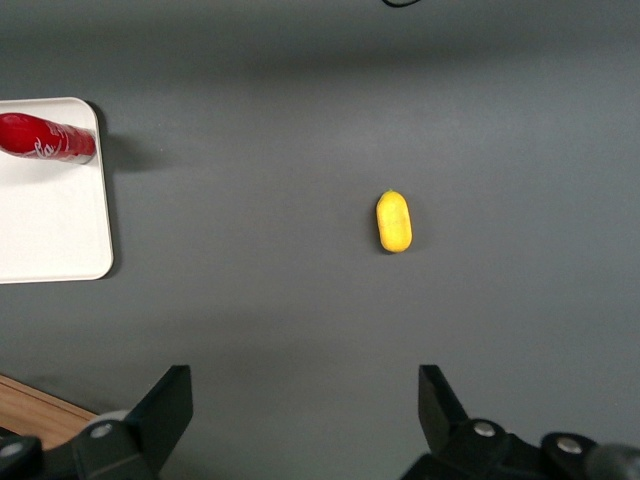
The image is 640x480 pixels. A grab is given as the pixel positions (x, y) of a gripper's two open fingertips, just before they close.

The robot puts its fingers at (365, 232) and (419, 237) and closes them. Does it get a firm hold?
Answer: Yes

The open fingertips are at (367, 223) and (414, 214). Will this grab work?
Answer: Yes

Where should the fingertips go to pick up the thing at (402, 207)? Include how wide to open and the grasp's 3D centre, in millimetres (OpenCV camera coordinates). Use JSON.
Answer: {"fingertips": [[369, 225], [413, 216]], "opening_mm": 64, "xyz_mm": [95, -28, 550]}

